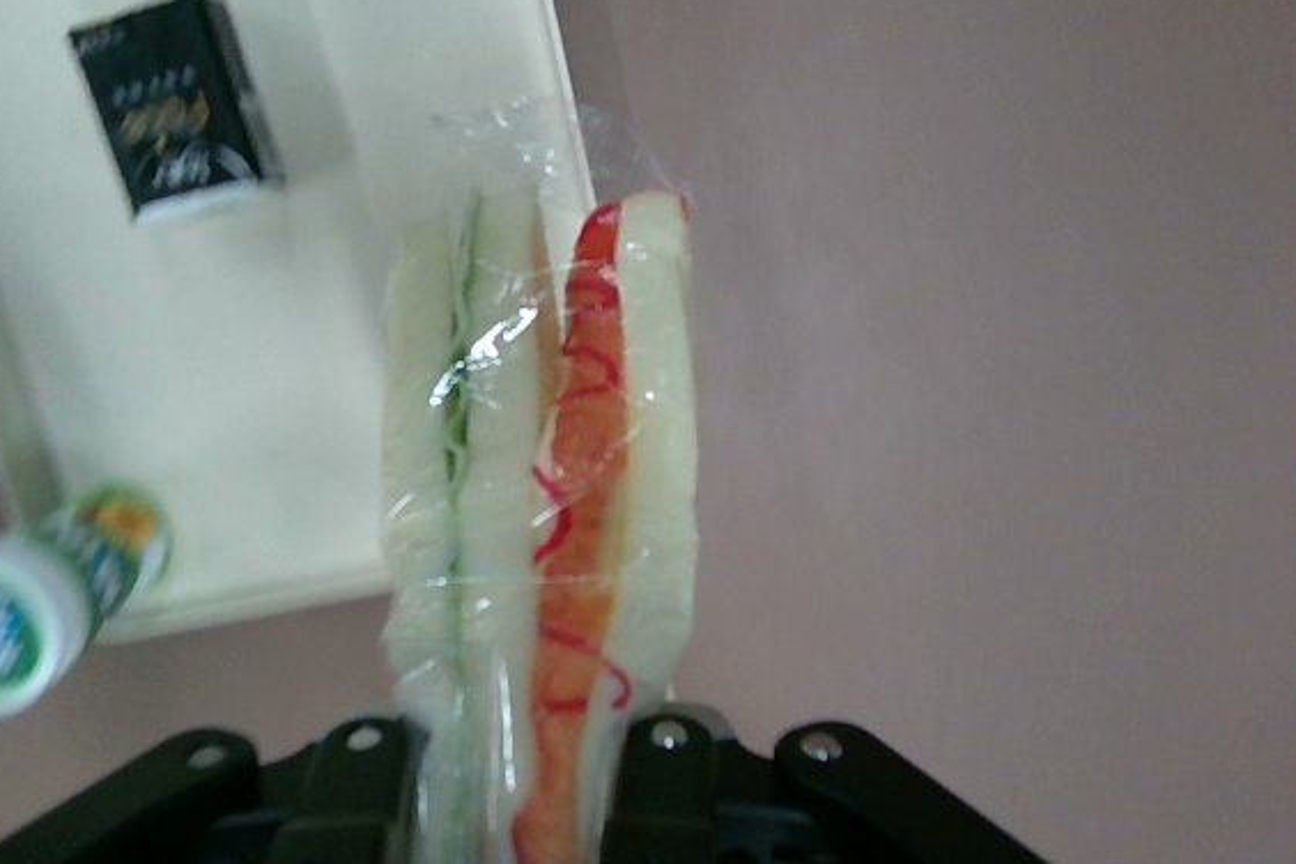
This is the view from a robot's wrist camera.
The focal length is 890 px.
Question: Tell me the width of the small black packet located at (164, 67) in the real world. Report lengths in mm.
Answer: 54 millimetres

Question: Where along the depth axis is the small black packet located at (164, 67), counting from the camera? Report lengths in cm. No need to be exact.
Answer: 32 centimetres

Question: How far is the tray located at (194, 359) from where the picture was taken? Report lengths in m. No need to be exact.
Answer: 0.36 metres

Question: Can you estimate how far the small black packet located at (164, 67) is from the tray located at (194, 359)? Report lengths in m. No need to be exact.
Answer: 0.12 metres

